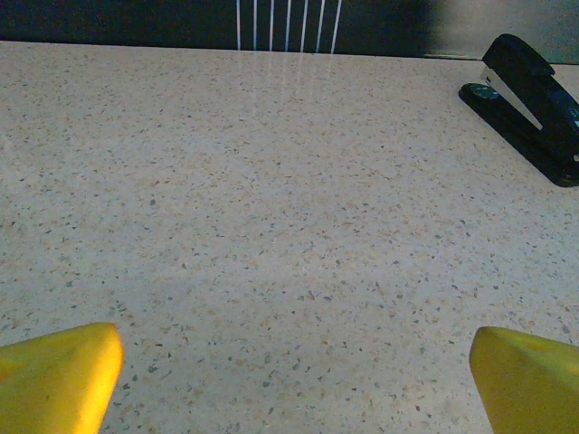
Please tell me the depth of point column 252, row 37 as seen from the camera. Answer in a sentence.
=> It's about 40.9 centimeters away.
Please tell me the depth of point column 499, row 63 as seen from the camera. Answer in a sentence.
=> It's about 32.4 centimeters away.
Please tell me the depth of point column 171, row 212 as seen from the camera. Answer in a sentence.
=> It's about 22.9 centimeters away.
